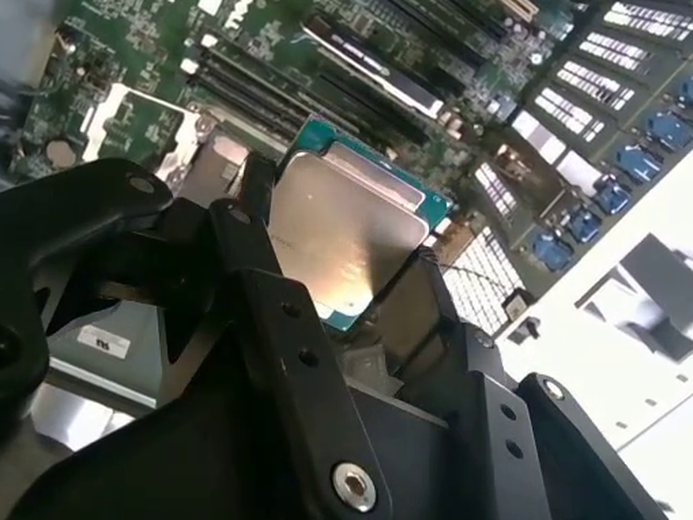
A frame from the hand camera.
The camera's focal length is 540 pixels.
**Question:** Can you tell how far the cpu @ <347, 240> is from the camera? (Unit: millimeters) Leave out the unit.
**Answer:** 146

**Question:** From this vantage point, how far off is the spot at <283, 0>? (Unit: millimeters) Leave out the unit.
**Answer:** 331

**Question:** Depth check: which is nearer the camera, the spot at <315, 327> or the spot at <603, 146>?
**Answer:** spot at <315, 327>

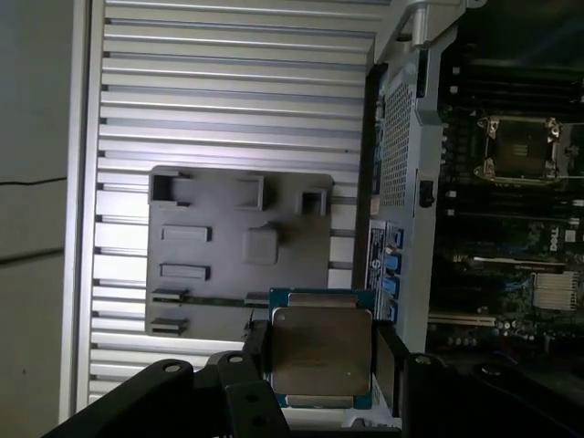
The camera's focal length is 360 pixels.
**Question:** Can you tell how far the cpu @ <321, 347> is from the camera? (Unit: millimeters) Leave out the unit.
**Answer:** 155

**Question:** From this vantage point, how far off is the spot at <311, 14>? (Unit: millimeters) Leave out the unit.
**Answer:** 425

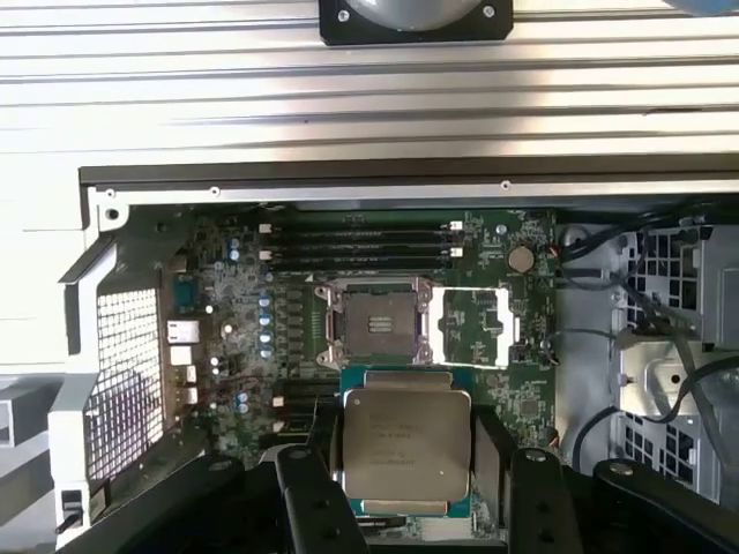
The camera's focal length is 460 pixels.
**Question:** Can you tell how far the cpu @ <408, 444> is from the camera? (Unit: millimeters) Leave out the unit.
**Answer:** 154

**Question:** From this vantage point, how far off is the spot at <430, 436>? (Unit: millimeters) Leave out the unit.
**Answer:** 154

